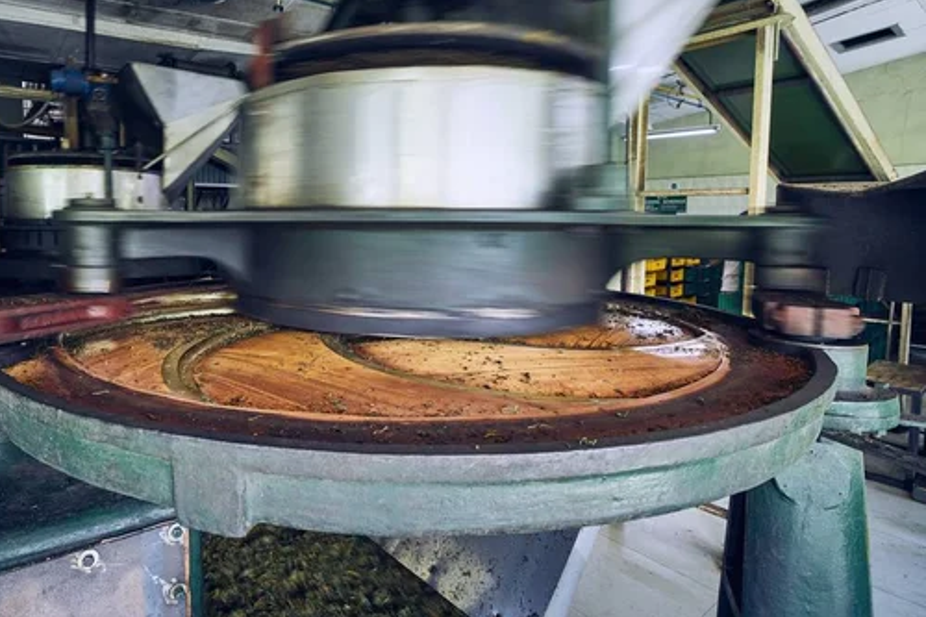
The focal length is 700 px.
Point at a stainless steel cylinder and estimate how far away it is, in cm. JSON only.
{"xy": [421, 139], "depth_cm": 216.7}
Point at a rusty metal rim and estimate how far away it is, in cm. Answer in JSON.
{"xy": [415, 428], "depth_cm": 158.9}
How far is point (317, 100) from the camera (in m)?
2.275
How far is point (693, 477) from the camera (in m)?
1.574
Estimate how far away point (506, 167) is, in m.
2.209
